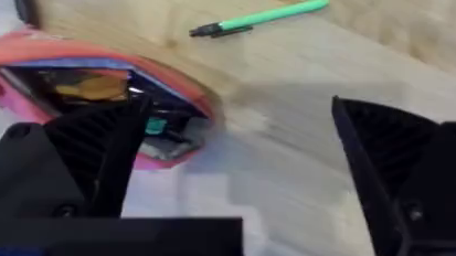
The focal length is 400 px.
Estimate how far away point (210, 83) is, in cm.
41.5
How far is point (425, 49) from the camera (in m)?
0.42
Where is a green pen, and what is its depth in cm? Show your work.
Pixel: (260, 17)
Endpoints: (189, 36), (328, 3)
Span in pixels = √((328 − 189)² + (36 − 3)²) = 143 px
True span ≈ 14.6 cm
Depth = focal length × true span ÷ span in pixels = 400 × 14.6 ÷ 143 = 40.8 cm
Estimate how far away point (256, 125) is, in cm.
41.2
